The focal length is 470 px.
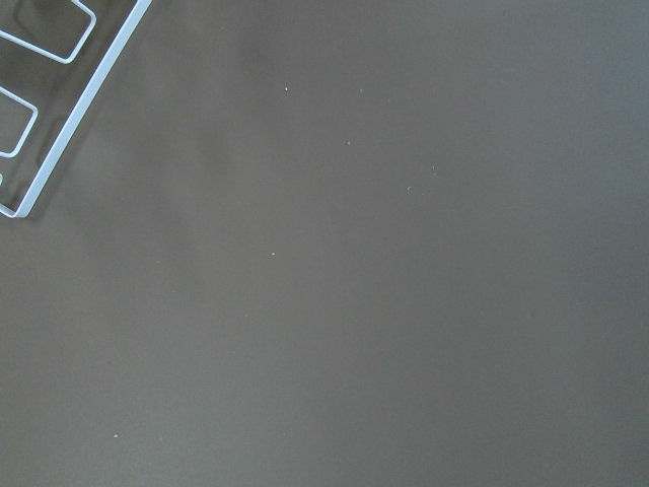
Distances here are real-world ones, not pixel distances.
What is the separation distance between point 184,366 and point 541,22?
0.40 m

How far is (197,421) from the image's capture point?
1.288ft

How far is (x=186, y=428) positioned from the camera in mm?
393

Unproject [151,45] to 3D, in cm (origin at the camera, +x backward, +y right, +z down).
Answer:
(-37.7, -13.9, -16.1)

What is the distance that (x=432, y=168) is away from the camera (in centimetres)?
37.9

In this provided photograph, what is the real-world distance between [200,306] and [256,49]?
0.21 m

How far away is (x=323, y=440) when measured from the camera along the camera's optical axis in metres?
0.39

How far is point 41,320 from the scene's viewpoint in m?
0.39

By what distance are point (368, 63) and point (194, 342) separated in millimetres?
267

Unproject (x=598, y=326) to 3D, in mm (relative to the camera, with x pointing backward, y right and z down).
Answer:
(-383, 223, 65)

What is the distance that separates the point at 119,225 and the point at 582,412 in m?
0.41

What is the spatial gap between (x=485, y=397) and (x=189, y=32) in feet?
1.25

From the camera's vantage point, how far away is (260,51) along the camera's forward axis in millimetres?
377

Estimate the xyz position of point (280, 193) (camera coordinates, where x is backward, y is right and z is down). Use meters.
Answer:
(-0.382, -0.036, -0.043)

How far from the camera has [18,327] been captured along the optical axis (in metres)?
0.39

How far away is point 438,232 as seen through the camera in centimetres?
38.2

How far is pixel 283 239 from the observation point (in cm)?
38.4

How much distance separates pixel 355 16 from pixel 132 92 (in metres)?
0.19
